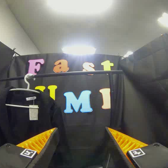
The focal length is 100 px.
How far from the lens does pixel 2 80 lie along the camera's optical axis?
44.9cm

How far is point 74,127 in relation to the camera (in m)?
0.967

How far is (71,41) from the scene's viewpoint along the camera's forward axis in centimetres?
272.5

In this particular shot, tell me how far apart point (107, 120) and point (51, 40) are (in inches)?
115.07

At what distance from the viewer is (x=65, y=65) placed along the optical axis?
131.0cm

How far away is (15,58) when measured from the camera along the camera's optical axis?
1.234 metres

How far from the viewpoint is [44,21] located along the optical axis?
5.826 feet

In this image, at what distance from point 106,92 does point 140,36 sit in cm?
257.9

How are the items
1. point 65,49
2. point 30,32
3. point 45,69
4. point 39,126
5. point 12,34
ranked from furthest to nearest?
point 65,49
point 30,32
point 12,34
point 45,69
point 39,126

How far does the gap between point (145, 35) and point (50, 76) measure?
118.07 inches

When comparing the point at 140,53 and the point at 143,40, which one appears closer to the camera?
the point at 140,53

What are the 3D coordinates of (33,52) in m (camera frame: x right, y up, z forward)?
(-1.707, 1.254, 2.732)

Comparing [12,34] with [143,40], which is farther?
[143,40]

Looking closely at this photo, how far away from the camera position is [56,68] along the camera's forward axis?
4.182ft

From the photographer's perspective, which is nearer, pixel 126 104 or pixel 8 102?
pixel 8 102

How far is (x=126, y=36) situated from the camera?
234.4cm

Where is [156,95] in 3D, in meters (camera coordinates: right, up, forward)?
(0.655, -0.107, 0.664)

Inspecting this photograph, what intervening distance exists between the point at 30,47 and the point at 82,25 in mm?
1794

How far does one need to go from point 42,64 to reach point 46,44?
201.7 centimetres

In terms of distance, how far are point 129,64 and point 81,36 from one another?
6.815 feet

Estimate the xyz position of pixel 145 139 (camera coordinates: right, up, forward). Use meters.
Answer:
(0.596, -0.581, 0.597)

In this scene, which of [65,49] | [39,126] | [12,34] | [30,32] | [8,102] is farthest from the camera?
[65,49]

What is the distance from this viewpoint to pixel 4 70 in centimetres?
103.4
